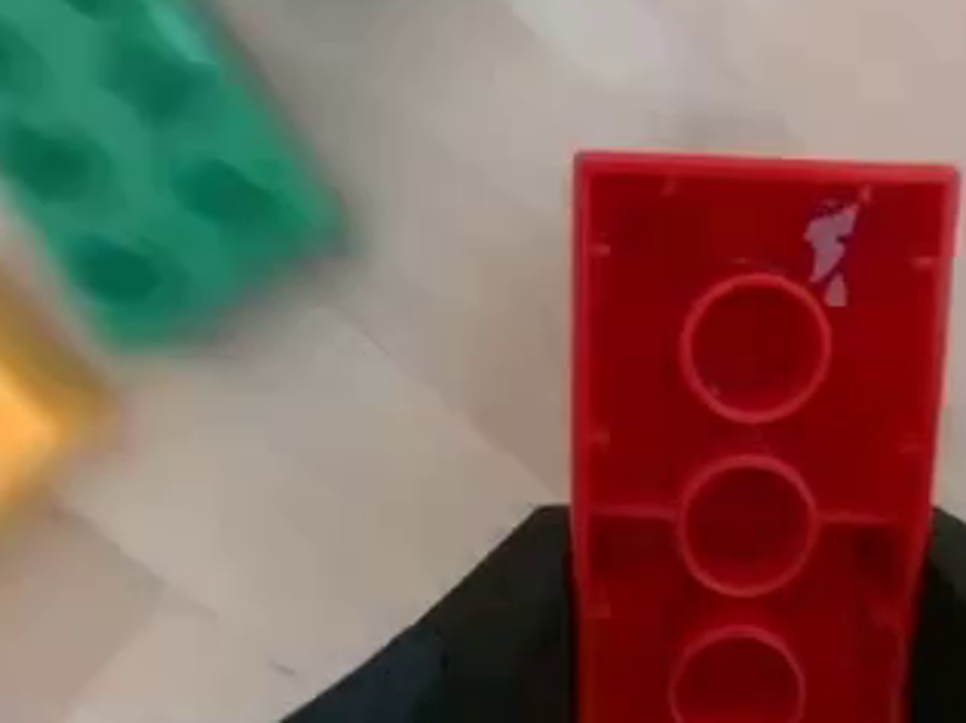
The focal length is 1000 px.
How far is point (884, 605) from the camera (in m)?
0.089
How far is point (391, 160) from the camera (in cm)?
13.9
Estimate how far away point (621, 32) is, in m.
0.138
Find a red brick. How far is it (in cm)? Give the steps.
Pixel: (762, 497)
Endpoints: (572, 500), (931, 512)
Size in pixels = √((931 − 572)² + (512 − 500)²) = 359 px
Actual size ≈ 3.1 cm
Distance = focal length × actual size ÷ size in pixels = 1000 × 3.1 ÷ 359 = 8.6 cm
